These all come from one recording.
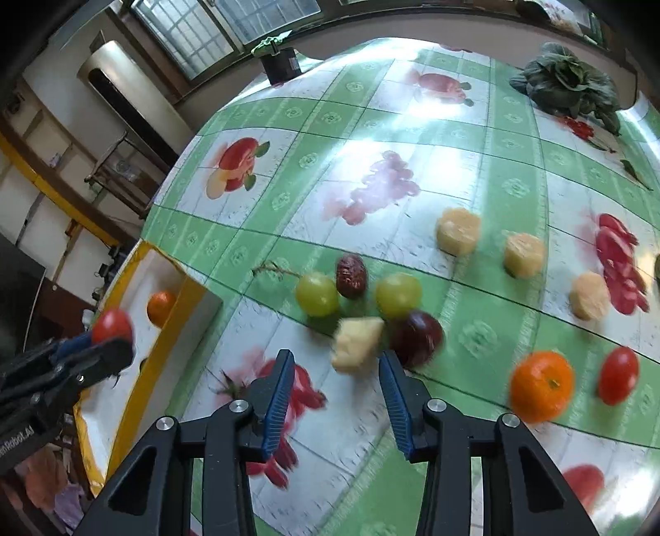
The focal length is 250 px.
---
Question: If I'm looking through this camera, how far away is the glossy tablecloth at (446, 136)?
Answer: Looks like 19.7 centimeters.

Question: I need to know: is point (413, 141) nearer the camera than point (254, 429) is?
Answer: No

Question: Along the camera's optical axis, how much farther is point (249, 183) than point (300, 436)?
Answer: 12.5 centimeters.

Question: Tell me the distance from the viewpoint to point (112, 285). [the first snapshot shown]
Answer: 28.8 centimeters.

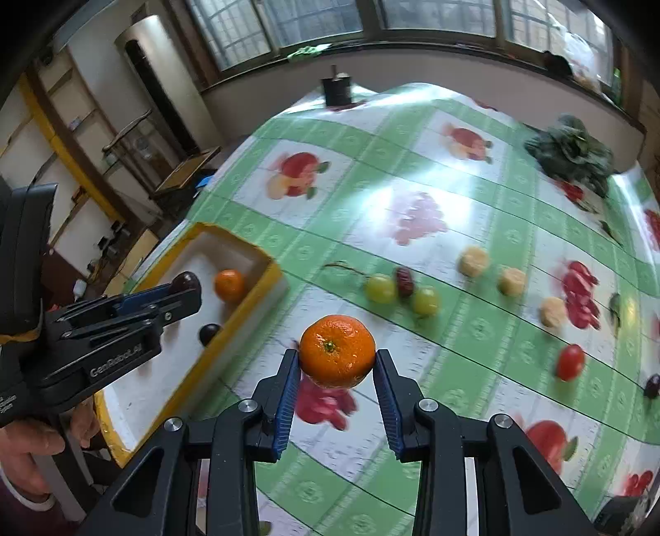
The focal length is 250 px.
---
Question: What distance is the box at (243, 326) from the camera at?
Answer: I'd estimate 23.1 centimeters.

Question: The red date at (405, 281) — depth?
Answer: That's 22.0 centimeters.

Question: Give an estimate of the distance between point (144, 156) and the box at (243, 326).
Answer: approx 175.5 centimeters

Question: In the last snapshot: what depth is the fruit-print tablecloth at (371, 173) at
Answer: Estimated at 32.5 centimeters.

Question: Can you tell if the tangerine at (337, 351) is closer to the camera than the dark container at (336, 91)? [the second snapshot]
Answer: Yes

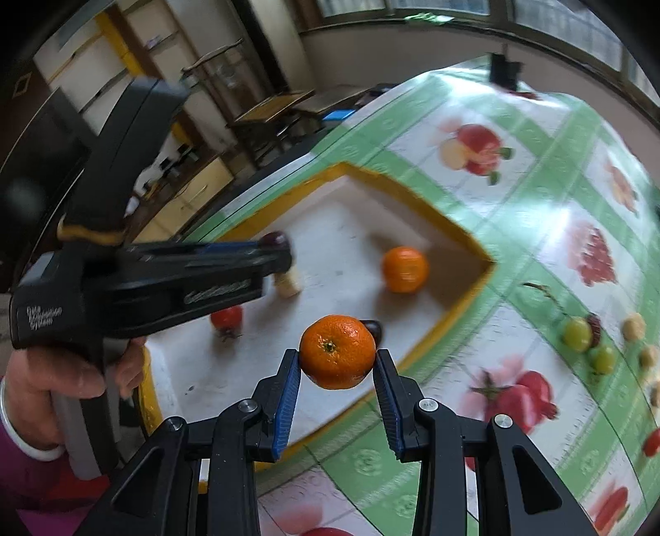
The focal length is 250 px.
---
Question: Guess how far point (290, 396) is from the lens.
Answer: It's about 9.3 centimeters away.

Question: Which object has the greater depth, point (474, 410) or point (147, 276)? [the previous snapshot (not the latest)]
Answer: I'd go with point (147, 276).

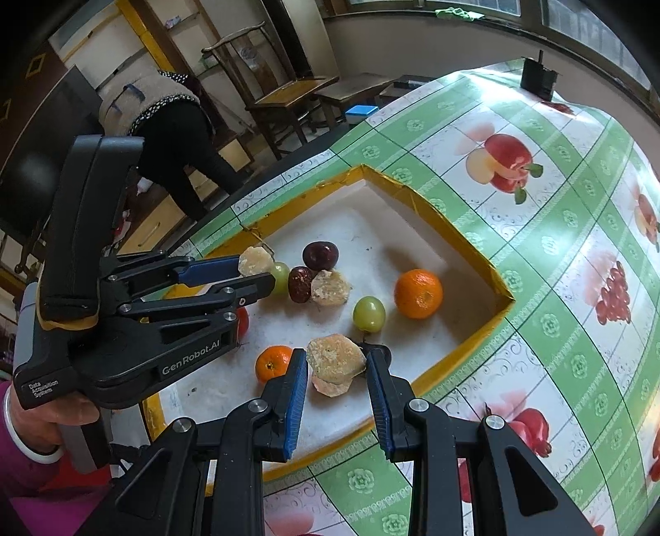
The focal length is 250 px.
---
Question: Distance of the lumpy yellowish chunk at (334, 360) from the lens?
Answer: The depth is 11.4 centimeters.

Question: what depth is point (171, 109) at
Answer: Looks like 63.6 centimeters.

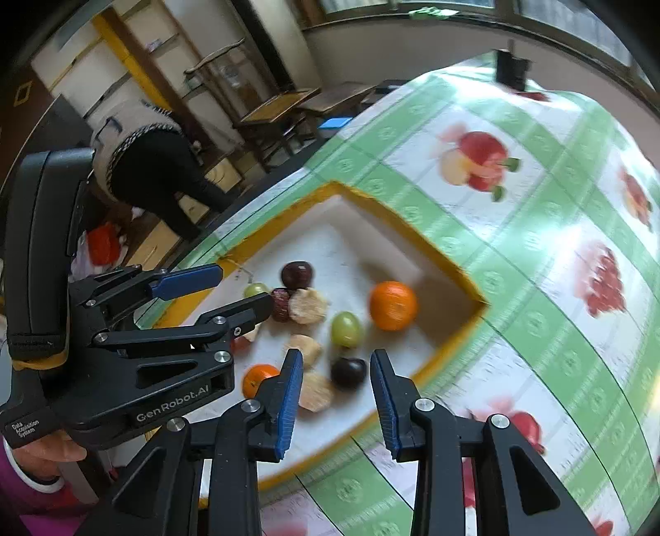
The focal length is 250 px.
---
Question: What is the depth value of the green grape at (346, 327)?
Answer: I'd say 18.5 centimeters.

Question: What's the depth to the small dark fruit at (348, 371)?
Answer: I'd say 17.0 centimeters.

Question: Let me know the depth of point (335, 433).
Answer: About 17.2 centimeters from the camera.

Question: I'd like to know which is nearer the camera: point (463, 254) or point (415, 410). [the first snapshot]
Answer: The nearer one is point (415, 410).

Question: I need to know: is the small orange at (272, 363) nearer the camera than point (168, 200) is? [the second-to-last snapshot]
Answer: Yes

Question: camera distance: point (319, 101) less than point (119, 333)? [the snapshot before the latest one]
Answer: No

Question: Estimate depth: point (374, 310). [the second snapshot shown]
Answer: The depth is 23.3 centimeters.

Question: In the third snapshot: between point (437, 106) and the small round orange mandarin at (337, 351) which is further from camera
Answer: Point (437, 106) is the more distant one.

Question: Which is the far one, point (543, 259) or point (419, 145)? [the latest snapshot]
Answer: Point (419, 145) is the farther one.

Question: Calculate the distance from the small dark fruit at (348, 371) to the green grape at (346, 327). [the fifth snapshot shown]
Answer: 3.2 centimeters

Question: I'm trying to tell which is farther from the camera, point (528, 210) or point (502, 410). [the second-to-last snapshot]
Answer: Point (528, 210) is farther.

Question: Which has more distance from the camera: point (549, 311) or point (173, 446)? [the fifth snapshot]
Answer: Farther: point (549, 311)

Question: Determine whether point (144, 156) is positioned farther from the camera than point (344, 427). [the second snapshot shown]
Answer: Yes

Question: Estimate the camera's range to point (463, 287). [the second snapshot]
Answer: 22.1 centimeters from the camera.

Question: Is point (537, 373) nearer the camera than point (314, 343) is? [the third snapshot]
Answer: No

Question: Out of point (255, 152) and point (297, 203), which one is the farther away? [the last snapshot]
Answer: Probably point (255, 152).

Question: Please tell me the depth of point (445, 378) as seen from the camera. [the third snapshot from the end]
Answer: It's roughly 16.4 centimeters from the lens.

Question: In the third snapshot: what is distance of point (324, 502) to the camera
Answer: Point (324, 502) sits about 14.3 centimeters away.

